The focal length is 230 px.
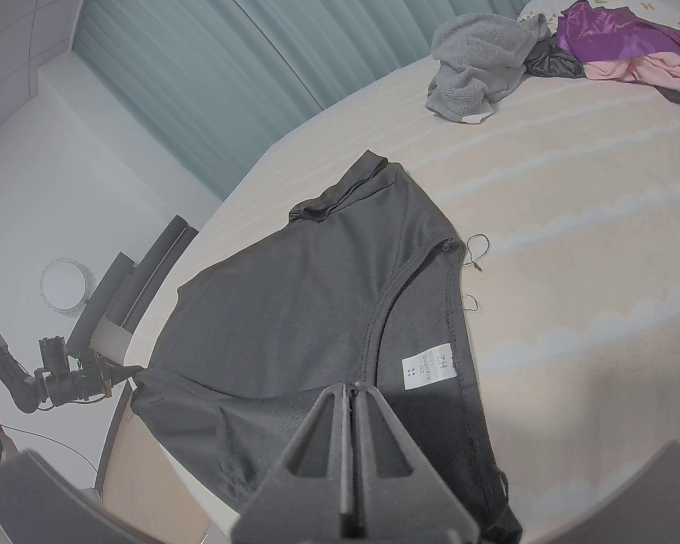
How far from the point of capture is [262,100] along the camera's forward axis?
1.389m

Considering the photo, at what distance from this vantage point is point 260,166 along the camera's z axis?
1027 mm

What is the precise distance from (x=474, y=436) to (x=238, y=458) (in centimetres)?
16.3

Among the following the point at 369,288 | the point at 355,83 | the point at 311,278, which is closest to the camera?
the point at 369,288

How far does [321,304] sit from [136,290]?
2.316 metres

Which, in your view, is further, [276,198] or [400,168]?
[276,198]

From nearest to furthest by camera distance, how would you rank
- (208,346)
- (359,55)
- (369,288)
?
1. (369,288)
2. (208,346)
3. (359,55)

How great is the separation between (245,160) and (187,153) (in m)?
0.728

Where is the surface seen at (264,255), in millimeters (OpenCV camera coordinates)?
(-115, -25, 344)

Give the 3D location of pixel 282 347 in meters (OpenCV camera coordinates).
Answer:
(-0.054, 0.071, 0.209)

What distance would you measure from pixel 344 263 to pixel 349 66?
1494mm

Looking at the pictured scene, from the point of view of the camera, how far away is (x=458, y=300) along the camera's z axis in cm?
13.7

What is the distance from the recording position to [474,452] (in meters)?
0.084

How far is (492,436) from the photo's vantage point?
0.287 feet

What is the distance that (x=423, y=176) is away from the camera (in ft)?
0.789

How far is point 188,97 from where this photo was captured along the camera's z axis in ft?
4.672

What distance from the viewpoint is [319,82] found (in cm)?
121.3

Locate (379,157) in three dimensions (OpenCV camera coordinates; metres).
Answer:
(0.053, -0.155, 0.293)

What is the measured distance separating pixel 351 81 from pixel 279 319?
5.040 feet

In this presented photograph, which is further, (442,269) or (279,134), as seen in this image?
(279,134)

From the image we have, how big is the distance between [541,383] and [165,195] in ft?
9.035

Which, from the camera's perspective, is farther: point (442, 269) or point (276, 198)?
point (276, 198)

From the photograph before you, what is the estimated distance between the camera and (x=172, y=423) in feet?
0.707
